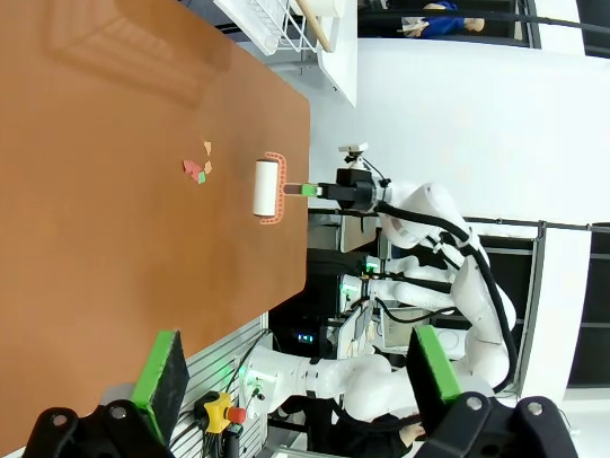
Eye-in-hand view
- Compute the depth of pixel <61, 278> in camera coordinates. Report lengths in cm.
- Along the camera's viewing axis, pixel <61, 278> is 39.5 cm out.
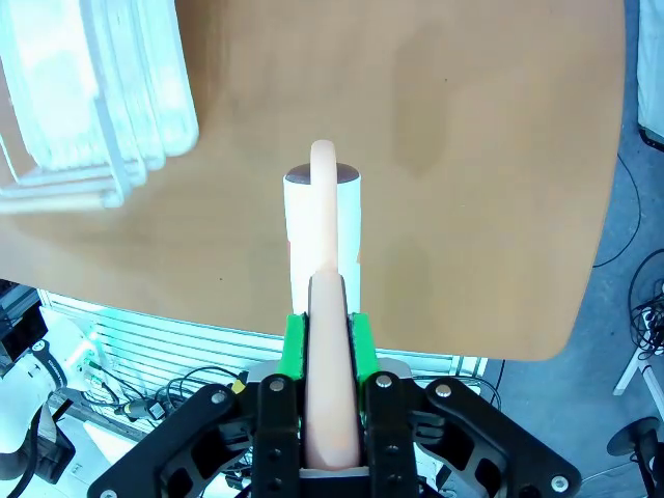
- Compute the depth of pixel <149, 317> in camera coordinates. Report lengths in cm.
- Along the camera's viewing axis, pixel <149, 317> is 68.1 cm out.
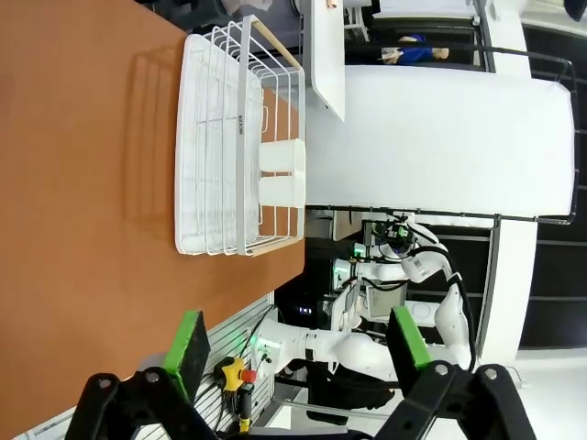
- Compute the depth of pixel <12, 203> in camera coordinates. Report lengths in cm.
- Along the camera's viewing axis, pixel <12, 203> is 26.4 cm out.
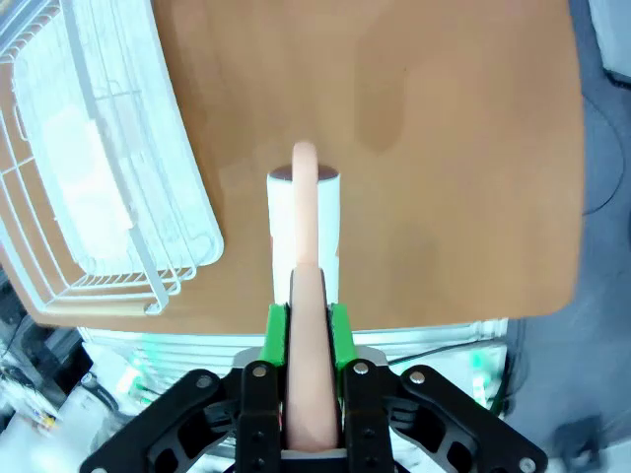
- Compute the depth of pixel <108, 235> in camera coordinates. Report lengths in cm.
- Along the camera's viewing axis, pixel <108, 235> is 51.3 cm out.
